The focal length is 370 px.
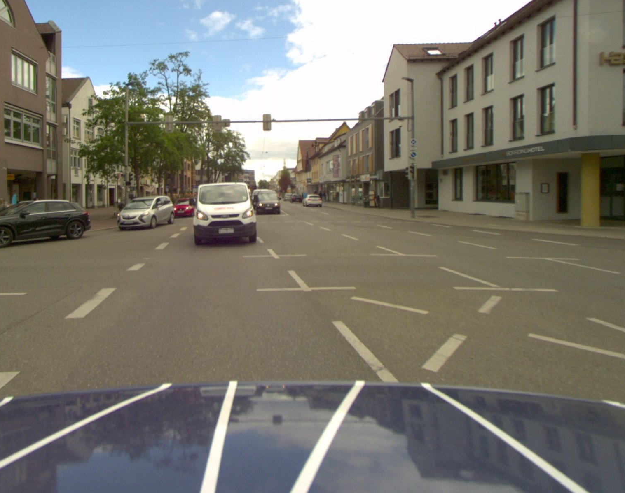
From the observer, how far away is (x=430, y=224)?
21.9m

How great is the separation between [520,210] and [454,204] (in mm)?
7339

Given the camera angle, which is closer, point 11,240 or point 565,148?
point 11,240

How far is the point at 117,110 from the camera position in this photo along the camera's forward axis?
2325 centimetres

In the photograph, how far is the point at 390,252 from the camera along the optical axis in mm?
11592

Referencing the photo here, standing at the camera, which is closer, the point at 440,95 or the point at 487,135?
the point at 487,135

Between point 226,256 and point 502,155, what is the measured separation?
58.3ft

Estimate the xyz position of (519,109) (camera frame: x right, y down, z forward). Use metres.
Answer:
(10.93, -7.67, 22.62)

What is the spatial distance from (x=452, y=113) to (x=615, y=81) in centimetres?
1139

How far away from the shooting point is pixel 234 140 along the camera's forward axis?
60.0 metres

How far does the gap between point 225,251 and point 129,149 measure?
62.5 ft

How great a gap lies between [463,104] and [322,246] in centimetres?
2034

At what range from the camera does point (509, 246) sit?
544 inches

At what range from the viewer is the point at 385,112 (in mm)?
34314

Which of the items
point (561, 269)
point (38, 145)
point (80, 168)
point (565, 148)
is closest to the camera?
point (561, 269)

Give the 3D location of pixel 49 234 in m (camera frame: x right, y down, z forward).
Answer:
(-9.85, -0.33, 12.39)

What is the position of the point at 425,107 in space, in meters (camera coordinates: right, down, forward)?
(8.18, -10.63, 29.67)

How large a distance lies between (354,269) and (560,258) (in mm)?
6175

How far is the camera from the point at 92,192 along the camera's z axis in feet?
148

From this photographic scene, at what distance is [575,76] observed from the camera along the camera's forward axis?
18.4m

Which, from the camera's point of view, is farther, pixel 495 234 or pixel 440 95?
pixel 440 95

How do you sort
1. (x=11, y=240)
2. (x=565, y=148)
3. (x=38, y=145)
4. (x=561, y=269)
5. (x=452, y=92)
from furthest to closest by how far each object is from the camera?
(x=452, y=92)
(x=38, y=145)
(x=565, y=148)
(x=11, y=240)
(x=561, y=269)

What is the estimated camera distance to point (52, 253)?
1055 cm
